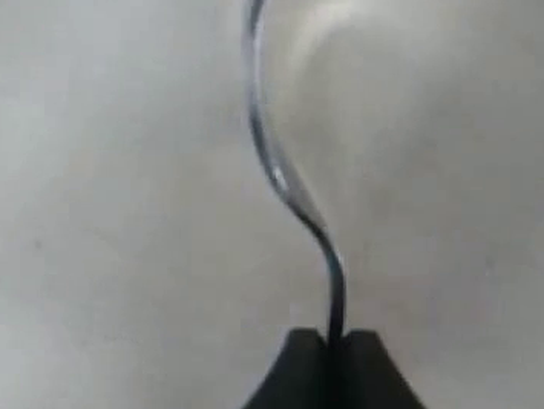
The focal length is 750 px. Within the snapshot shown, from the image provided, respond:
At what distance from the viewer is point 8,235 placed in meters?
0.133

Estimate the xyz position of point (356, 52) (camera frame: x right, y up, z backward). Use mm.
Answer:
(13, 23, -116)

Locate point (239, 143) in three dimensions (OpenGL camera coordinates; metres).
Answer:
(-0.005, 0.010, -0.123)

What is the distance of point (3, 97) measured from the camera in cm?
12.4

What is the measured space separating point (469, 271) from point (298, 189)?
3.3 centimetres

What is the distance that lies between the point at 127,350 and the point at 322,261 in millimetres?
40

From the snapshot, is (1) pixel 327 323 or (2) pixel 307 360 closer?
(2) pixel 307 360

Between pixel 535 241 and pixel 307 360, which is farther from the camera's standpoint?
pixel 535 241

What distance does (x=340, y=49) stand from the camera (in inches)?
4.56

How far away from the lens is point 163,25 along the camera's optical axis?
11.7cm

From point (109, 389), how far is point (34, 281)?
25 mm

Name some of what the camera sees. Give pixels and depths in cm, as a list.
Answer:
- fork (264, 141): 12.3 cm

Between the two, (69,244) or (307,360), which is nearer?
(307,360)

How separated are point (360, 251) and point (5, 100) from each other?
2.48 inches

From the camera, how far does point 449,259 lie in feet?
0.419

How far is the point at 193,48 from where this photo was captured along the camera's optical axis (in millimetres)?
118

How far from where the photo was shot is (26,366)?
14.3 centimetres

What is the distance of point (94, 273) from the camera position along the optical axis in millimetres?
134
